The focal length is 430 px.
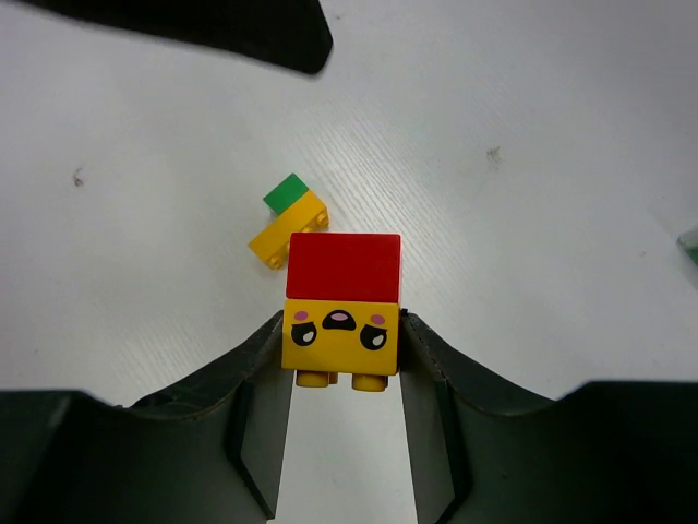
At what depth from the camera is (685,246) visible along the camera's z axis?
0.336 m

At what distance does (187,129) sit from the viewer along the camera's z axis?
1.224 ft

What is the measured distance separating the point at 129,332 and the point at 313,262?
0.276 m

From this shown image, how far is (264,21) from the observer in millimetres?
112

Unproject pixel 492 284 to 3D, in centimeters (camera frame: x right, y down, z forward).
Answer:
(11.5, 1.9, 33.7)

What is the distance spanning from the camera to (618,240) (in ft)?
1.119

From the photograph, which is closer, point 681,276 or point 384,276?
point 384,276

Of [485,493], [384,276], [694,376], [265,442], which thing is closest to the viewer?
[485,493]

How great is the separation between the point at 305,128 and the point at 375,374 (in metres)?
0.297

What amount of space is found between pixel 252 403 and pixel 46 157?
1.298 feet

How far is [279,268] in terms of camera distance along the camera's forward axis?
33.9cm

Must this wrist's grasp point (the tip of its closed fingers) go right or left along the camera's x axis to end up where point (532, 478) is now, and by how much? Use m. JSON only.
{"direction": "right", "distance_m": 0.019}

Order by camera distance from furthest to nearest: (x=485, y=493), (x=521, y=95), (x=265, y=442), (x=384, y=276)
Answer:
(x=521, y=95) > (x=384, y=276) > (x=265, y=442) > (x=485, y=493)

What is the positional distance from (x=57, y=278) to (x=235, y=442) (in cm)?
35.2

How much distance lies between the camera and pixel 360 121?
0.369 m

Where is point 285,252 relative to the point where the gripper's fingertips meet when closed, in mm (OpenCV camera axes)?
(-46, -27, 179)

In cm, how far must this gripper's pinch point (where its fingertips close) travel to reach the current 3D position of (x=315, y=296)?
3.4

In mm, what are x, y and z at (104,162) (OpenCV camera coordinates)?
(-209, -85, 369)

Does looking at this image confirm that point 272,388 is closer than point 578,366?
Yes

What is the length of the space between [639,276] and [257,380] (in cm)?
35.0

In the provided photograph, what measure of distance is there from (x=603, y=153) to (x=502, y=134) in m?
0.085

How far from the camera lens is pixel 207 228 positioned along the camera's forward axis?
35.3 centimetres

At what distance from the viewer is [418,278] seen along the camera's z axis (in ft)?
1.113

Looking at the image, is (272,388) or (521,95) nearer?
(272,388)

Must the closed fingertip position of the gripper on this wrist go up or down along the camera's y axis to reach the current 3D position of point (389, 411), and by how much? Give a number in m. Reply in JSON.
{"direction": "down", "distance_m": 0.091}

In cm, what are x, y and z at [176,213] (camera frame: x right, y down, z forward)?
(-14.1, -3.9, 35.7)

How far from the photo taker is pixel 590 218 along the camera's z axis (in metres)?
0.346
